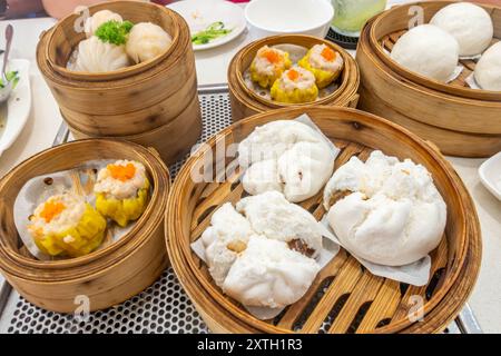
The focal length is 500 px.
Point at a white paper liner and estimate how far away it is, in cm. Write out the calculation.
Position in the image: (320, 259)
Edges: (204, 261), (339, 250)
Size in the image = √((339 - 204)² + (261 - 250)²) = 135 px
Actual size ≈ 8.5 cm
Distance = focal length × actual size / size in the image = 500 × 8.5 / 135 = 31.5 cm
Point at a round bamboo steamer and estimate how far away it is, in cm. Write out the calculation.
Position in the image: (344, 270)
Edges: (166, 219), (480, 255)
Size in the image = √((480 - 166)² + (255 - 219)²) = 316 px
Actual size ≈ 18.9 cm
Distance = focal length × actual size / size in the image = 500 × 18.9 / 316 = 29.9 cm
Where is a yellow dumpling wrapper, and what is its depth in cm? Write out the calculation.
Position in the image: (75, 236)
Edges: (41, 250), (105, 224)
Size in the image = √((105 - 41)² + (250 - 224)²) = 69 px
Actual size ≈ 4.4 cm
Distance = focal length × actual size / size in the image = 500 × 4.4 / 69 = 31.9 cm
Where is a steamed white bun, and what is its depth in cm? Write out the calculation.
Position in the image: (386, 209)
Edges: (331, 178), (439, 240)
Size in the image = √((439 - 331)² + (240 - 178)²) = 125 px
Actual size ≈ 7.6 cm
Distance = focal length × actual size / size in the image = 500 × 7.6 / 125 = 30.4 cm
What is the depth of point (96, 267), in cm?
29.7
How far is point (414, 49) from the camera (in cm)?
40.9
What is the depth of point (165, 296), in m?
0.336
